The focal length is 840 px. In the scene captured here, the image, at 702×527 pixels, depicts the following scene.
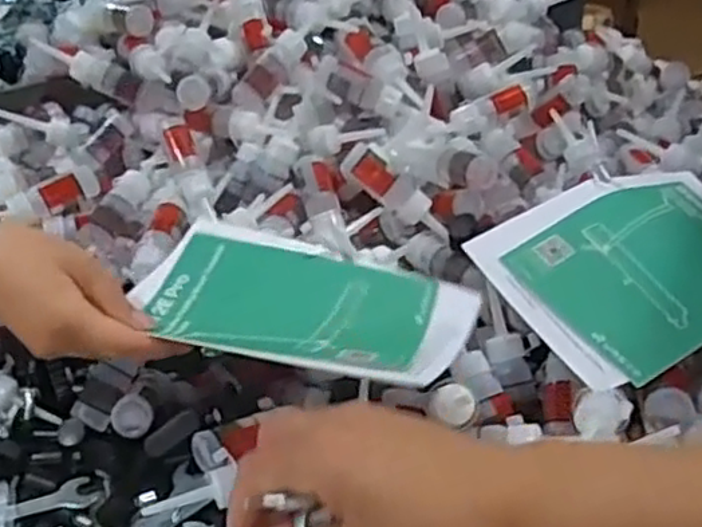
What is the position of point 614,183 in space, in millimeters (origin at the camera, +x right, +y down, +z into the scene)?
(178, -54, 587)

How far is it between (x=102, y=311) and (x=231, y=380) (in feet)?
0.372

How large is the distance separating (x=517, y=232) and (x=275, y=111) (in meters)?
0.235

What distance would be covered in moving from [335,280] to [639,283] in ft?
0.619

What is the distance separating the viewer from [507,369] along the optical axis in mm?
537

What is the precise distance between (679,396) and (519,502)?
21.4cm

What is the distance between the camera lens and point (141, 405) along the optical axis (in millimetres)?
523

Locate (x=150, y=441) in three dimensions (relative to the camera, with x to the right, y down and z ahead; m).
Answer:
(-0.125, 0.112, 0.514)

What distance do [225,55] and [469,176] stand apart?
0.232m

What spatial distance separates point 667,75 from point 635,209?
31.8 cm

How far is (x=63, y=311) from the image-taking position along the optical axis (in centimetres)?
46.8

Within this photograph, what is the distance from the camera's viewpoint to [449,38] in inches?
29.71

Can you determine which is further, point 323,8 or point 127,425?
point 323,8

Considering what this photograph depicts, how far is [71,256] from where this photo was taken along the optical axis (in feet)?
1.587

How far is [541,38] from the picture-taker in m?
0.771

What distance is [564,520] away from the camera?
29.8 cm

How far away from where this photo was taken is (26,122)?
0.702m

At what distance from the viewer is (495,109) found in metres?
0.690

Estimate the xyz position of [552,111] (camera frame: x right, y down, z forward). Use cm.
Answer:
(16.7, -12.5, 71.8)
